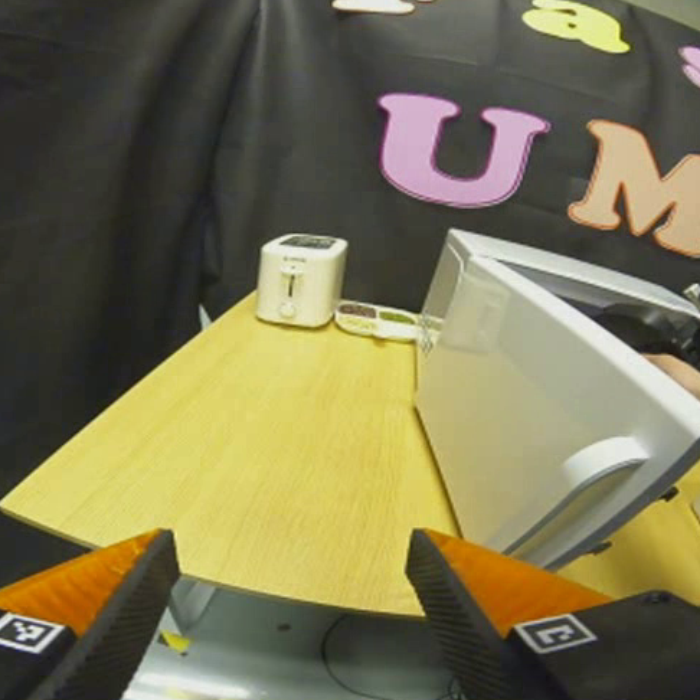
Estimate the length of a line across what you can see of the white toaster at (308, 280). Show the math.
Real size: about 13.5 cm
Opposite edges: (260, 276), (341, 284)
Apparent size = sqrt((341 - 260)^2 + (284 - 276)^2) = 81 px
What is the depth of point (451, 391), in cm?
44.7
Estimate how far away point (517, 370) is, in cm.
31.7
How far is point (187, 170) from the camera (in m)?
0.77
